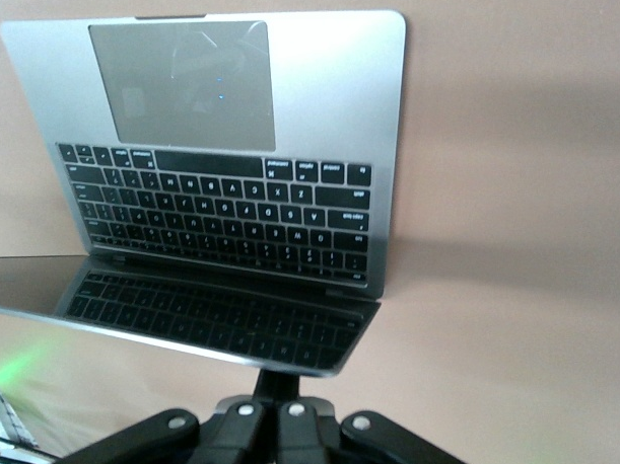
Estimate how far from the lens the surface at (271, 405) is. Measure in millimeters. 131 mm.
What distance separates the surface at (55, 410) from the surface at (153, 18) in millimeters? 636 mm.
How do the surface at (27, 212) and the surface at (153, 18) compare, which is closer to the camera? The surface at (153, 18).
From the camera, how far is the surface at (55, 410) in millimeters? 618 mm.
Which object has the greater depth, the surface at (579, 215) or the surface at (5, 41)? The surface at (5, 41).
